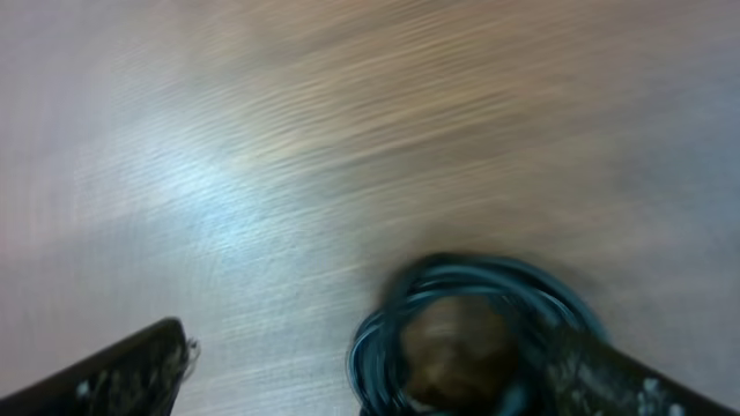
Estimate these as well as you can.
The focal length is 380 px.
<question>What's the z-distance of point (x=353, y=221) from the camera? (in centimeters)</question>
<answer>17.1 centimeters</answer>
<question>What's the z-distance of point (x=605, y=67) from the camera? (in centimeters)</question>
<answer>14.9 centimeters</answer>
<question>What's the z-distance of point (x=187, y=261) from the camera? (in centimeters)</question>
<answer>18.9 centimeters</answer>
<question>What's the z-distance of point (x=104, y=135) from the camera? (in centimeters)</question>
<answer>19.9 centimeters</answer>
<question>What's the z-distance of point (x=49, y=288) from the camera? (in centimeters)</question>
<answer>20.7 centimeters</answer>
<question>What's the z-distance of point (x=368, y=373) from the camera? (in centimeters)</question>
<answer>16.6 centimeters</answer>
